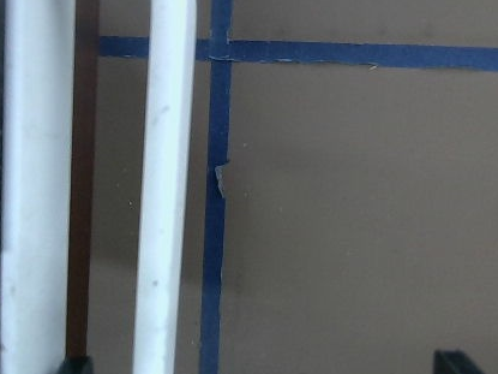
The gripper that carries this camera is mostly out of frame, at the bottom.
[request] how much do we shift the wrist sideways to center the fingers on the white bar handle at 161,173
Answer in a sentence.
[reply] Centering the tool tip on the white bar handle at 161,173 calls for a sideways translation of 23 mm left.
